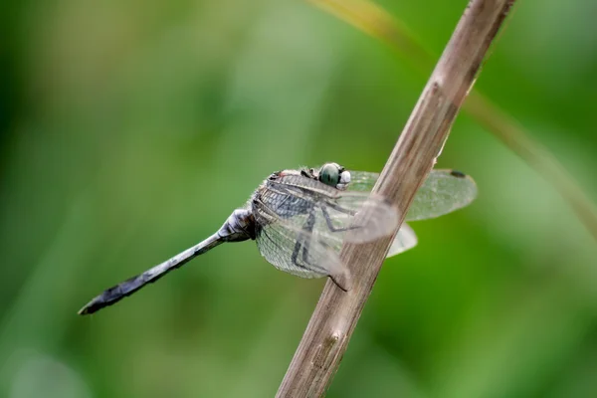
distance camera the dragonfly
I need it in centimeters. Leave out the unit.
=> 12.8
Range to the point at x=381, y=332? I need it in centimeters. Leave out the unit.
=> 15.2
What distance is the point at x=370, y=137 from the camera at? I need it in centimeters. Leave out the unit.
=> 15.9
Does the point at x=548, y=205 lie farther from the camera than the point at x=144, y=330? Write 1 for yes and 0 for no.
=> 0
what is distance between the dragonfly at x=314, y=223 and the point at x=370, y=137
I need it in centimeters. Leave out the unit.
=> 3.6
